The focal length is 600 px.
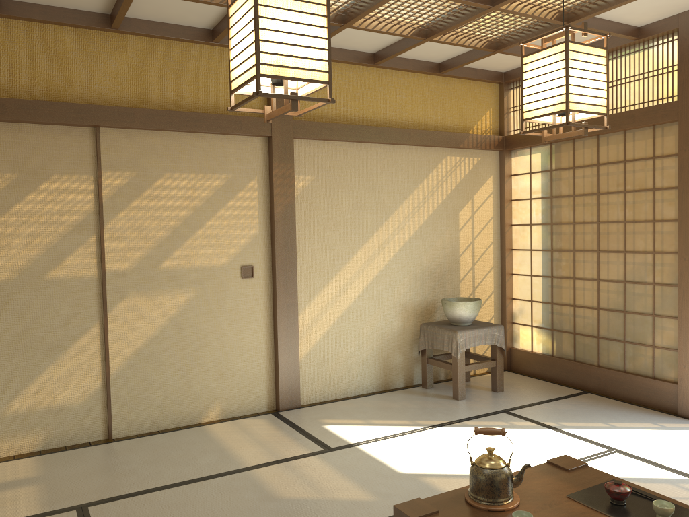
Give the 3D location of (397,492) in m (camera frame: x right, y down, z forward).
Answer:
(0.30, 1.29, 3.30)

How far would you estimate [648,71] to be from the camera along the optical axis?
15.4 feet

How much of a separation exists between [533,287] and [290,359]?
2541mm

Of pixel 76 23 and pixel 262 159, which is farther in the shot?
pixel 262 159

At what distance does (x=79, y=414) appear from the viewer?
4220 mm

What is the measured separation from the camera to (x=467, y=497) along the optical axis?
2440 millimetres

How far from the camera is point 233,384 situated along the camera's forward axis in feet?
15.6

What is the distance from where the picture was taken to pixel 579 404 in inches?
191

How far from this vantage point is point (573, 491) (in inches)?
98.6

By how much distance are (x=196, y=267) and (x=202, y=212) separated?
43cm

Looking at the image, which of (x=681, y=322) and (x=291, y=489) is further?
(x=681, y=322)

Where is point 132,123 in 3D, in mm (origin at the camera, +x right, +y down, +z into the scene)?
(-1509, -959, 4241)

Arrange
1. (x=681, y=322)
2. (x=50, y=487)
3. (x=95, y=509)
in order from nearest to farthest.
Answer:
1. (x=95, y=509)
2. (x=50, y=487)
3. (x=681, y=322)

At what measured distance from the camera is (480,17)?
4.25m

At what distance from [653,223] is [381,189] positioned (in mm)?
2232

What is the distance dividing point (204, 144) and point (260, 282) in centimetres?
117

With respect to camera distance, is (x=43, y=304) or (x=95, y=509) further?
(x=43, y=304)

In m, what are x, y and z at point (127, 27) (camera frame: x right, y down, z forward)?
(-1.53, -1.62, 4.21)

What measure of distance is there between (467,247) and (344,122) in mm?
1762

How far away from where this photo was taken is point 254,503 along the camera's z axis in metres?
3.20

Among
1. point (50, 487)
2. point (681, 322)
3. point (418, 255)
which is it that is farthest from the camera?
point (418, 255)

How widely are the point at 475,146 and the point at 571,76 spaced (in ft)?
12.2

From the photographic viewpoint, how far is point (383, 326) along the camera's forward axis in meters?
5.41
